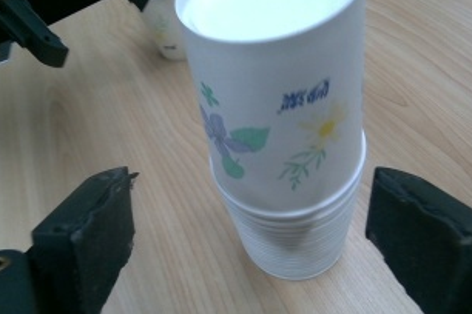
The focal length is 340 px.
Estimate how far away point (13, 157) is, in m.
0.348
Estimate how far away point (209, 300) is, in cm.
22.8
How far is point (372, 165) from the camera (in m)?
0.256
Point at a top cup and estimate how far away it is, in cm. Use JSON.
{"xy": [275, 36], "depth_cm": 8.3}
